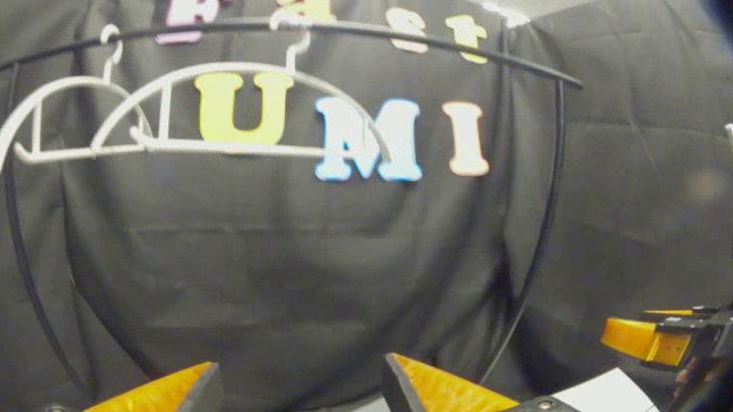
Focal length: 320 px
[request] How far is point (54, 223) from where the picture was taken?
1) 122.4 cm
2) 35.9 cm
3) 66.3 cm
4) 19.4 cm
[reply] 3)
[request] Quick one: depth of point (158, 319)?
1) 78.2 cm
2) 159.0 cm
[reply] 1)
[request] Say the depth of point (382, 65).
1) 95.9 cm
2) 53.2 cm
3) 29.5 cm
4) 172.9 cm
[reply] 1)
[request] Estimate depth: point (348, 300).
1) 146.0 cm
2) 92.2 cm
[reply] 2)
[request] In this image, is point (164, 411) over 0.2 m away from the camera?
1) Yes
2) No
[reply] 2)
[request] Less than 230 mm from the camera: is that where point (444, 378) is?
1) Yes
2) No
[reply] 1)
